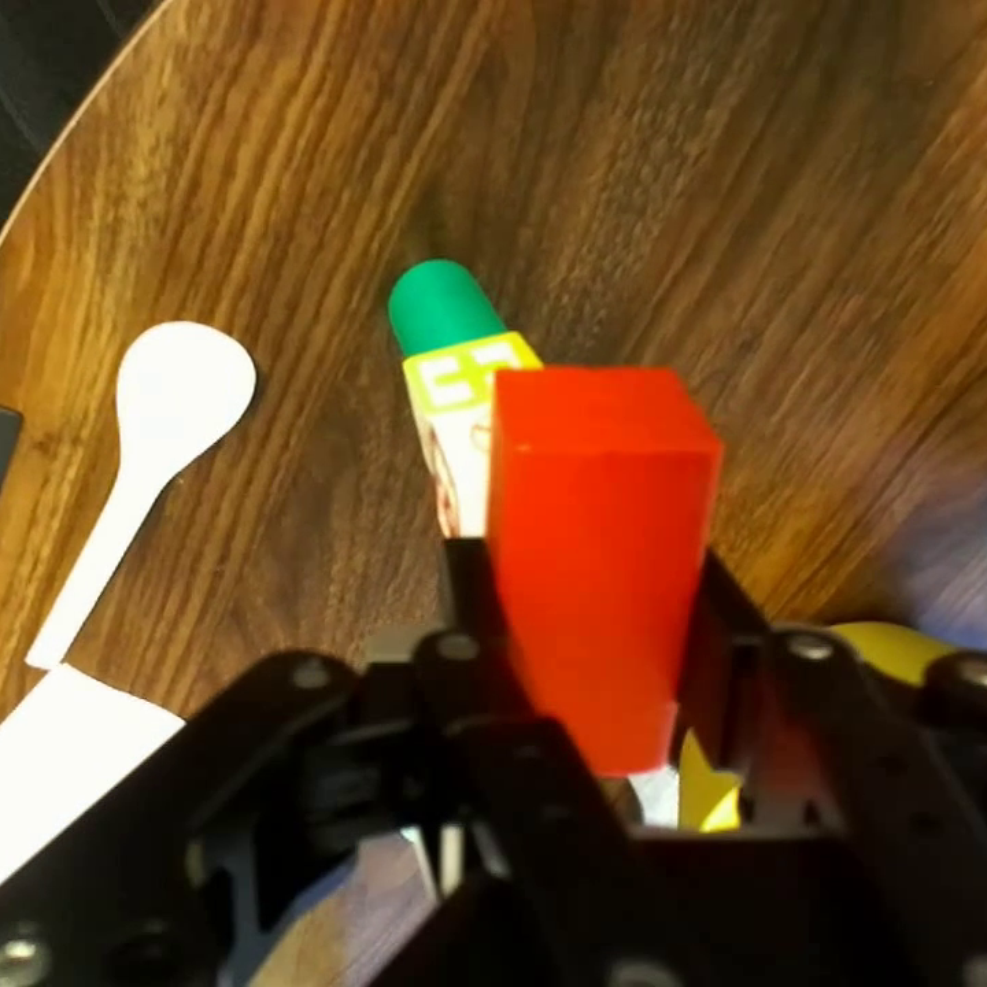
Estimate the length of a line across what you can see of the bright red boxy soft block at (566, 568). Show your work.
Real span ≈ 3.1 cm
Opposite edges: (491, 564), (699, 577)
Span in pixels = sqrt((699 - 491)^2 + (577 - 564)^2) = 208 px
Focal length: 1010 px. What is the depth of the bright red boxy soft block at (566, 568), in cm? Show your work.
Distance from the camera = focal length * real span / span in pixels = 1010 * 3.1 / 208 = 15.1 cm
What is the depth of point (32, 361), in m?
0.29
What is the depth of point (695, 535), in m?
0.14
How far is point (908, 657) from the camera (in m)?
0.38
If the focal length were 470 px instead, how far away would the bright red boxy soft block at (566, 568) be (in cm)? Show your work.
Distance from the camera = focal length * real span / span in pixels = 470 * 3.1 / 208 = 7.0 cm
